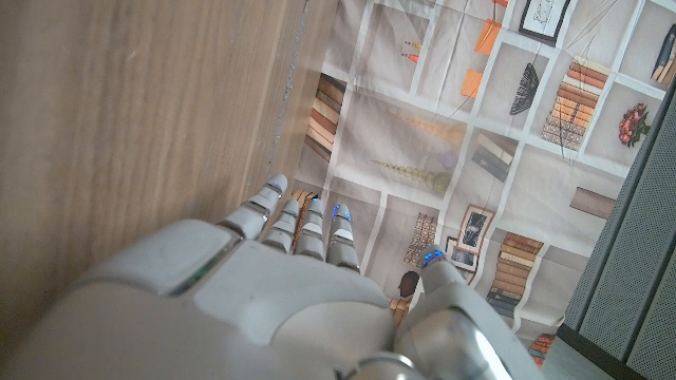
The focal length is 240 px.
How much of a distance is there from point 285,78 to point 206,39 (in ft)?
0.548

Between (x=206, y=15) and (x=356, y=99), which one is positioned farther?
(x=356, y=99)

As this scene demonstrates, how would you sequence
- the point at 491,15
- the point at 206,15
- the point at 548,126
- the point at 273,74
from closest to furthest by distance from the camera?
1. the point at 206,15
2. the point at 273,74
3. the point at 491,15
4. the point at 548,126

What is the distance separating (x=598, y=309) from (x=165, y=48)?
1.783 metres

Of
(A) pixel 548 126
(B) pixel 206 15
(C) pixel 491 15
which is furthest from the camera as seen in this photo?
(A) pixel 548 126

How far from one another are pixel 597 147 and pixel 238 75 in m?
0.829

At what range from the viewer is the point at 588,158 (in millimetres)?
596

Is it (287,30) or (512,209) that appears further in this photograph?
(512,209)

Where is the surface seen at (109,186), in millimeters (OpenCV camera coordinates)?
(-93, -4, 94)

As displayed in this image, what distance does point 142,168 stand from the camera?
0.107m

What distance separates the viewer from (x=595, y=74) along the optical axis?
56.2 cm

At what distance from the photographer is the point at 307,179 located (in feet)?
1.898

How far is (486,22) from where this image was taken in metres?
0.537

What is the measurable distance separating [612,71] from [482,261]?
515 millimetres

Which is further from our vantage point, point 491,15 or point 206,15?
point 491,15

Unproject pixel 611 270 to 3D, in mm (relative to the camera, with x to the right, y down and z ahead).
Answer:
(1298, 324, 1143)

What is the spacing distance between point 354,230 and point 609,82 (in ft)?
2.283

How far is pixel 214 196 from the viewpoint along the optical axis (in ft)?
0.608

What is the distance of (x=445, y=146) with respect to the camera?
582 millimetres

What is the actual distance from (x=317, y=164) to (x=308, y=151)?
1.35 inches

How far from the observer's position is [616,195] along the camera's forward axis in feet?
2.011

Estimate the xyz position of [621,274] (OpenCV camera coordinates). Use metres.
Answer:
(1.308, 0.332, 1.108)

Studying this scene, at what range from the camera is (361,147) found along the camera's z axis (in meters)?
0.582
